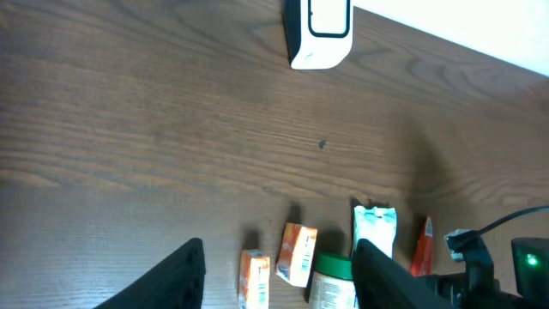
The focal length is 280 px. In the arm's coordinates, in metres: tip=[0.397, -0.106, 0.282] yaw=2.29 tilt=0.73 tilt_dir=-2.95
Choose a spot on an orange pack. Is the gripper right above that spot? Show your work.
Orange pack: pixel (300, 235)
Where the gripper would land: (182, 212)
Offset right in the picture: about 0.142 m
Offset up in the picture: about -0.029 m
Picture right, in the arm's axes = (cos(yaw), sin(yaw)) = (cos(2.29), sin(2.29)) = (-0.659, 0.752)
Picture up, in the arm's axes = (-sin(yaw), cos(yaw)) = (-0.752, -0.659)
Move = offset right * picture right + offset up * picture up = 0.142 * (-0.659, 0.752) + (-0.029) * (-0.752, -0.659) = (-0.072, 0.126) m
Goal = tip + move = (0.397, -0.106) + (-0.072, 0.126) = (0.325, 0.020) m
Length of the move = sqrt((-0.072)^2 + 0.126^2) = 0.145 m
Lined up (within 0.02 m)? 0.145 >= 0.02, so no
